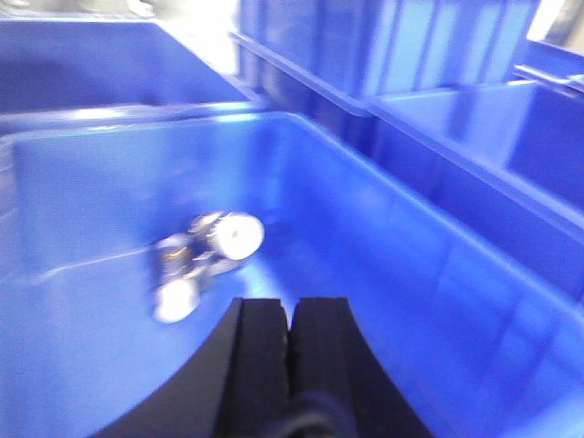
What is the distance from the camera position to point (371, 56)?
0.578 metres

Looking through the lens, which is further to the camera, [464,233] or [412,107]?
[412,107]

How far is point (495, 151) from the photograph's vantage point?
0.775m

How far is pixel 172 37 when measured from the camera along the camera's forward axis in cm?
80.3

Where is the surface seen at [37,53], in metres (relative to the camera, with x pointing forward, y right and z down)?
(0.811, -0.437, -0.262)

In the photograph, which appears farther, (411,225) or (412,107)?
(412,107)

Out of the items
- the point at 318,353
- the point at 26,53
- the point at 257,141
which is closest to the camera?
the point at 318,353

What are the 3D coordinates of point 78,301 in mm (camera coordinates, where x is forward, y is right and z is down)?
(434, -195, 98)

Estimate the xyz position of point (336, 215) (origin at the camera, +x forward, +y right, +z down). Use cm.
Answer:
(48.1, 5.9, 1.8)

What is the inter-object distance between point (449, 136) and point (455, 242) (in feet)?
1.252

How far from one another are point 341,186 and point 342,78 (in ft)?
0.751

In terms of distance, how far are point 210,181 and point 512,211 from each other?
12.30 inches

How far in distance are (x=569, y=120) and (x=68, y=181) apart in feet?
2.390

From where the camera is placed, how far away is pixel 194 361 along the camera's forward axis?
84mm

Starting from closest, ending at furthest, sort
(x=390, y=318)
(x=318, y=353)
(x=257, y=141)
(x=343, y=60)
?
(x=318, y=353) → (x=390, y=318) → (x=257, y=141) → (x=343, y=60)

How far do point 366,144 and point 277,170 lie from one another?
0.465 ft

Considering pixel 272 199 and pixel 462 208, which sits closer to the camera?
pixel 462 208

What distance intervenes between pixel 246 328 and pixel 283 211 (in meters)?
0.469

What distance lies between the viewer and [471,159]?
0.446 meters

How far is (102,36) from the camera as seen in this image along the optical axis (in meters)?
0.843

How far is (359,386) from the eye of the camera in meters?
0.079

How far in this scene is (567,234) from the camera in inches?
14.76

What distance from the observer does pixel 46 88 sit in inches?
32.55
